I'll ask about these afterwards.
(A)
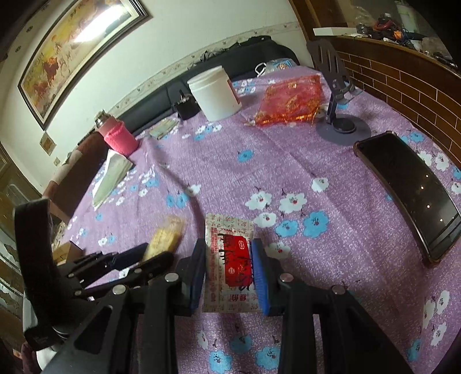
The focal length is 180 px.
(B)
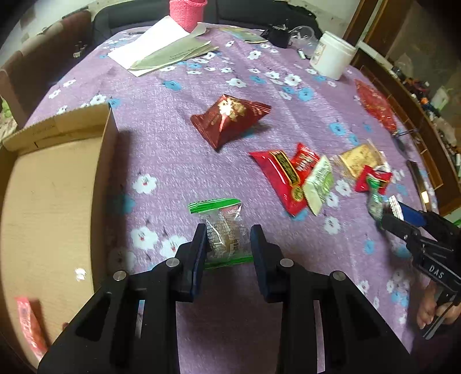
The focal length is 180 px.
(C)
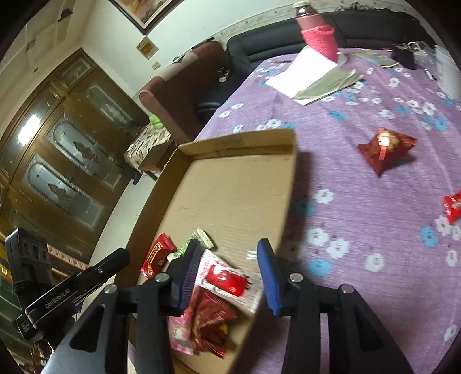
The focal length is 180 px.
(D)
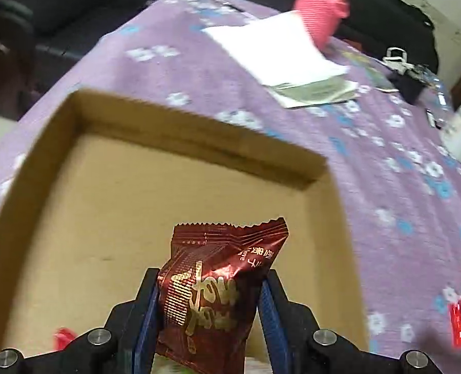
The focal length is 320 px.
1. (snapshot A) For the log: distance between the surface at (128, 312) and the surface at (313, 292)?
85 millimeters.
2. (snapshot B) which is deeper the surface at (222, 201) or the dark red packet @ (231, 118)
The dark red packet @ (231, 118).
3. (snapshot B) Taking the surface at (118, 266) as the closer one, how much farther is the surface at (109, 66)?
103 millimeters.
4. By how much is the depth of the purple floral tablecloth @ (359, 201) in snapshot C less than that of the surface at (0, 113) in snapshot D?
948 millimeters.
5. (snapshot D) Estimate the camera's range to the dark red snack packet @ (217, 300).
97 millimeters.
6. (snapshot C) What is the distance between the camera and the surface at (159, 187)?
273 millimeters.
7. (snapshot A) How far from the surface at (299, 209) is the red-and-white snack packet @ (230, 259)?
84 millimeters.
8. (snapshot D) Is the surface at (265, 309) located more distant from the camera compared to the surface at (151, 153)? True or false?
False.
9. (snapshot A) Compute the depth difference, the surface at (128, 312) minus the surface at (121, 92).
-1210 millimeters.
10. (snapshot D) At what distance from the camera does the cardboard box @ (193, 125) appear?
222 millimeters.
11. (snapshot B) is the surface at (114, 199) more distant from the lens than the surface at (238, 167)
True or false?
False.
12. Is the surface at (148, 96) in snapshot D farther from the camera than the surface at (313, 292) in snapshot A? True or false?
True.
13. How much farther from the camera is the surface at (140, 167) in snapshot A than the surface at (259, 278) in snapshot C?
237 millimeters.
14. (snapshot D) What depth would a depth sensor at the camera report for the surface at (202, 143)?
232 millimeters.
